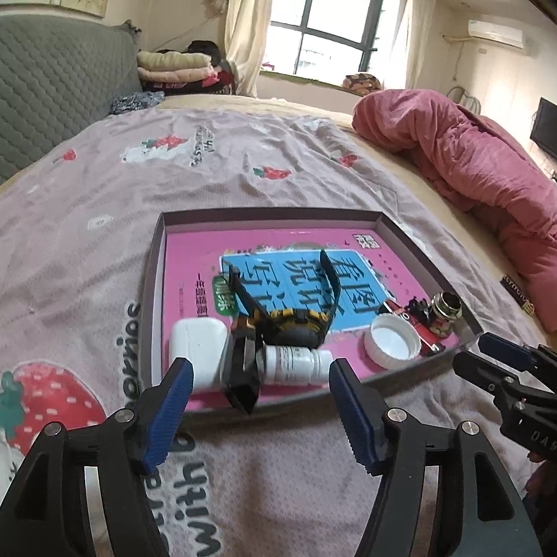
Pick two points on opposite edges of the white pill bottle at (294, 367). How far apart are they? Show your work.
Real size ~ 2.6 cm
Endpoints: (294, 386), (296, 347)
Apparent size = sqrt((296 - 294)**2 + (386 - 347)**2) = 39 px
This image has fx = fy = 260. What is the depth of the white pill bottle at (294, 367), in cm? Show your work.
Depth = focal length * real size / apparent size = 260 * 2.6 / 39 = 17.3 cm
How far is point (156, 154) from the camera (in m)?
0.466
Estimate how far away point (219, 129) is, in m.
0.594
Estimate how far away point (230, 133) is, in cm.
57.8
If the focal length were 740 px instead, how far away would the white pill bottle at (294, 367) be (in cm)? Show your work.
Depth = focal length * real size / apparent size = 740 * 2.6 / 39 = 49.3 cm
